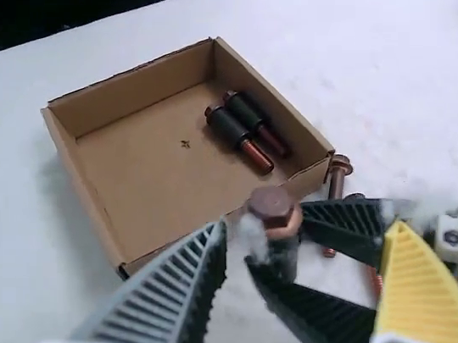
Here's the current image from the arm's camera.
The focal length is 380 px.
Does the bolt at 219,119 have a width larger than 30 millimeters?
no
